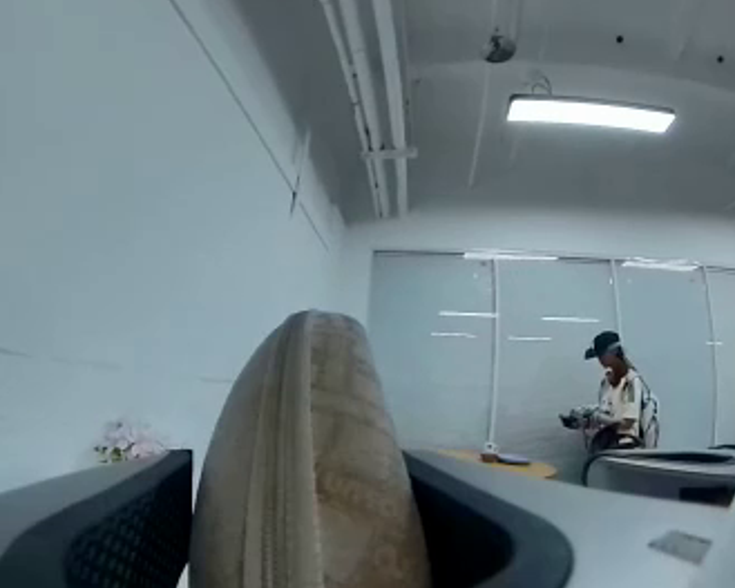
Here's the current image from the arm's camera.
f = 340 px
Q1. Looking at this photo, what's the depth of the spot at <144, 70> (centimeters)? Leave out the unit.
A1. 64.8

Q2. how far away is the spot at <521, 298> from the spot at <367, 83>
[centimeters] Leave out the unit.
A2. 198.2

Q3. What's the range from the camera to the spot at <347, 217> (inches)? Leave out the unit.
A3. 119.9

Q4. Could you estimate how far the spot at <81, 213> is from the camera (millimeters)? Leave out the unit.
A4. 529

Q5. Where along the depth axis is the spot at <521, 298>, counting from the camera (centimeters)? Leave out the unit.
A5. 273.7

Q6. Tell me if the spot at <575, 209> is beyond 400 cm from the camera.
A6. No

